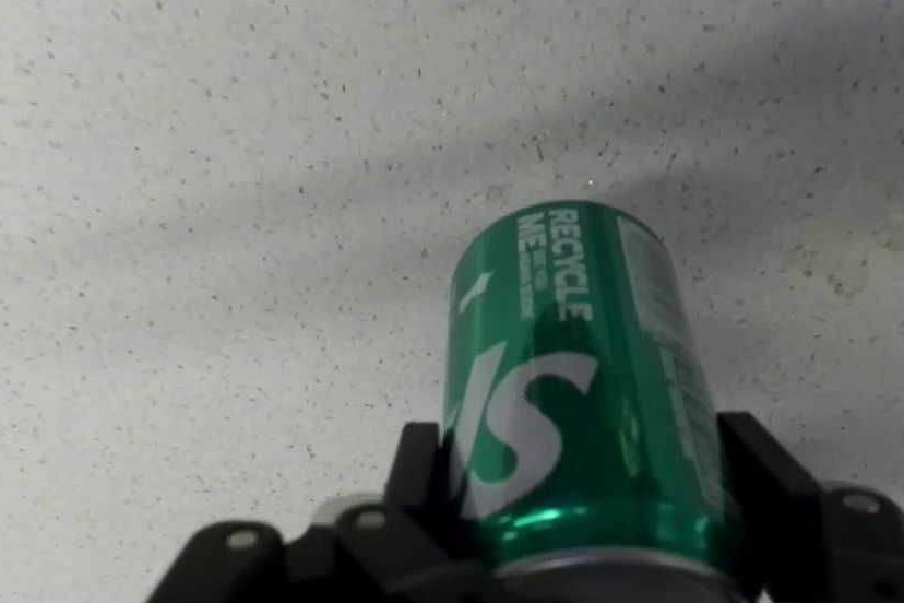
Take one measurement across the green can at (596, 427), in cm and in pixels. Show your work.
True size: about 5.1 cm
Endpoints: (449, 463), (710, 401)
Size in pixels = sqrt((710 - 449)^2 + (463 - 401)^2) = 268 px
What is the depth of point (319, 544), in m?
0.12
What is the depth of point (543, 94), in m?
0.31
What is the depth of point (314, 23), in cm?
29.9
